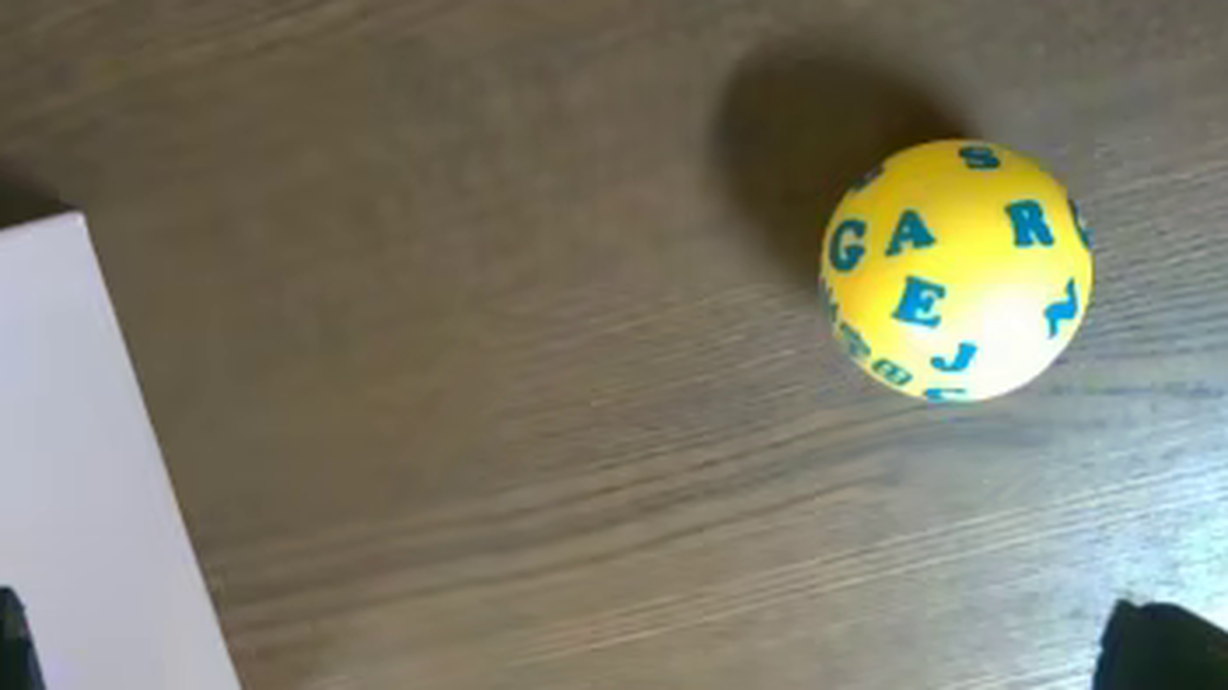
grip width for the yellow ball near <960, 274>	6.1 centimetres
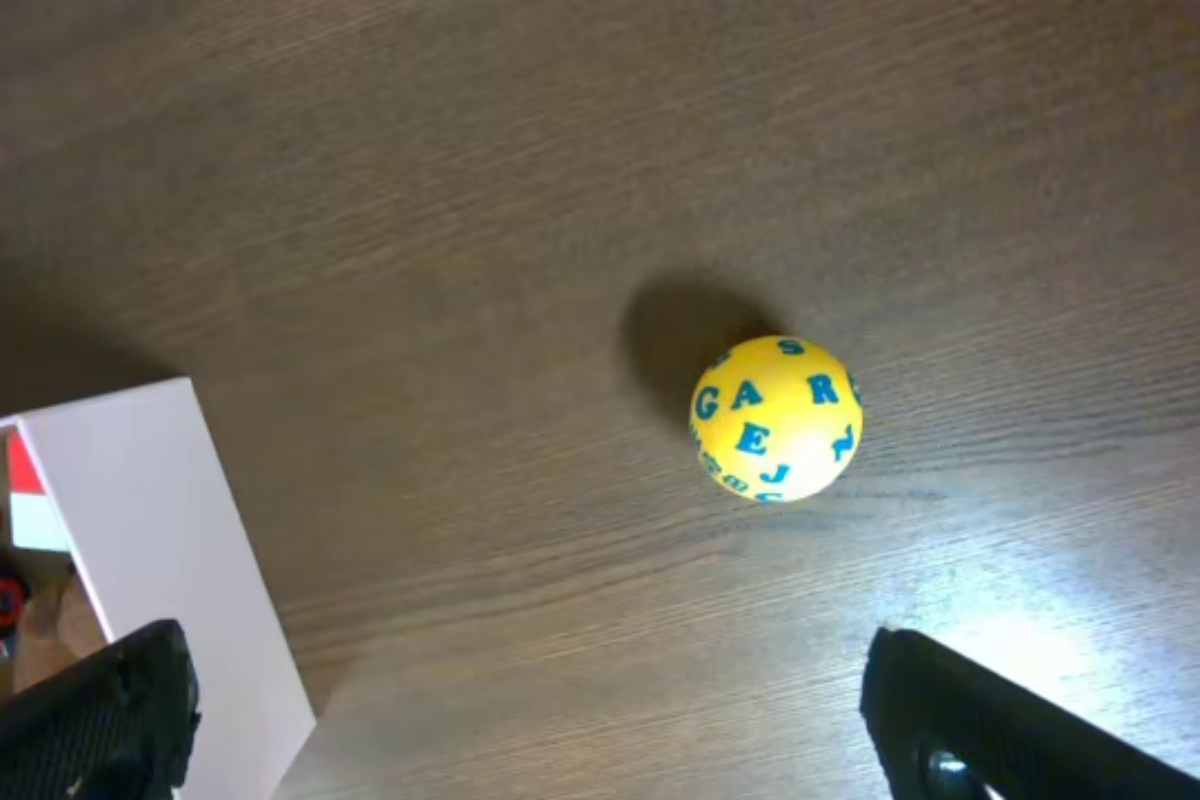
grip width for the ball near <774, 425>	6.2 centimetres
